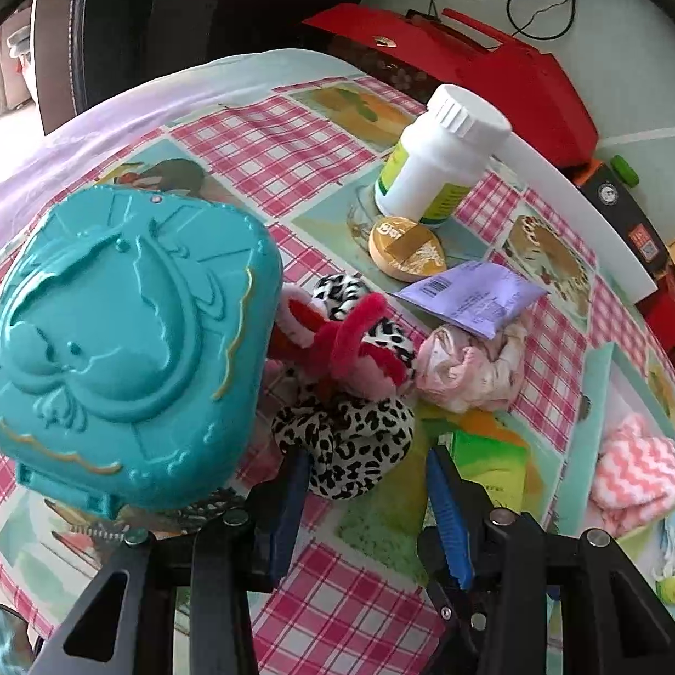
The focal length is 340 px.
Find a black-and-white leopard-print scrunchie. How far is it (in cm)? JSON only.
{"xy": [355, 440], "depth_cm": 12.1}
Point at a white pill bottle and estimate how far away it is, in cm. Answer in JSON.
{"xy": [440, 156], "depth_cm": 16.3}
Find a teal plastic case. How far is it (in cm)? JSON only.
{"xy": [123, 344], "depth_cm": 5.5}
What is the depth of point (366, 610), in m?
0.127
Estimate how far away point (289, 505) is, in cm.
8.5
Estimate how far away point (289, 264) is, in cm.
17.8
